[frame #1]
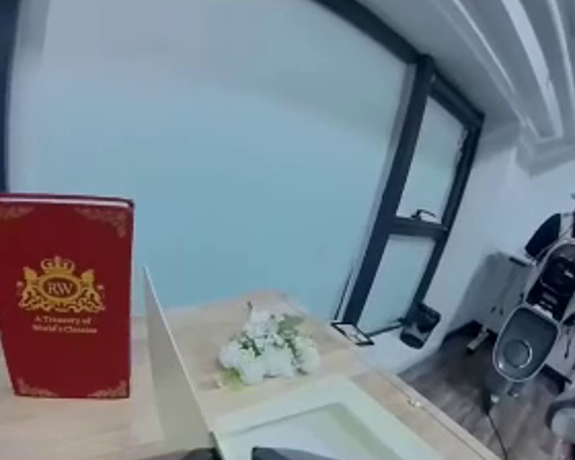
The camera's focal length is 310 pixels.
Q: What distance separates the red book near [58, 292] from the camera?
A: Looks like 28.9 centimeters.
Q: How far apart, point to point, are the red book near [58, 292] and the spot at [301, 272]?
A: The distance is about 122.2 centimeters.
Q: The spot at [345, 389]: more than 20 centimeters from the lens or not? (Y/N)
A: Y.
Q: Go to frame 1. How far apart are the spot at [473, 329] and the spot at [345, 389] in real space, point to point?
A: Looks like 307.6 centimeters.
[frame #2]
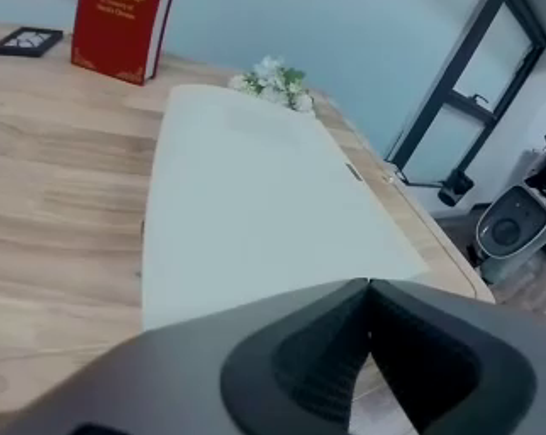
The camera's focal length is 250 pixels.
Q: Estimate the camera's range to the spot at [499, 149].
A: About 155.5 centimeters from the camera.
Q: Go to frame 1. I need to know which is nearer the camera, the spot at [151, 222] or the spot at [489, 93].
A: The closer one is the spot at [151, 222].
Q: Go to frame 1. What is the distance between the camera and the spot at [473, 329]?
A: Close to 283.4 centimeters.
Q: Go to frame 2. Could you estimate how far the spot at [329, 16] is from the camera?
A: About 86.0 centimeters.
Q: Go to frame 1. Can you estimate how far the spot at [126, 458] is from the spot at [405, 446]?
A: About 34.5 centimeters, straight-line.
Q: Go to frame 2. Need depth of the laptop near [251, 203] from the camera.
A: 22.4 centimeters.
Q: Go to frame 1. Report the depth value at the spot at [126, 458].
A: The camera is 26.0 centimeters from the spot at [126, 458].
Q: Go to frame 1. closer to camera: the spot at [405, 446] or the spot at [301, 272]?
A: the spot at [405, 446]
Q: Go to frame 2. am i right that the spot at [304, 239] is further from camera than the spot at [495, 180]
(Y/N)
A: N.
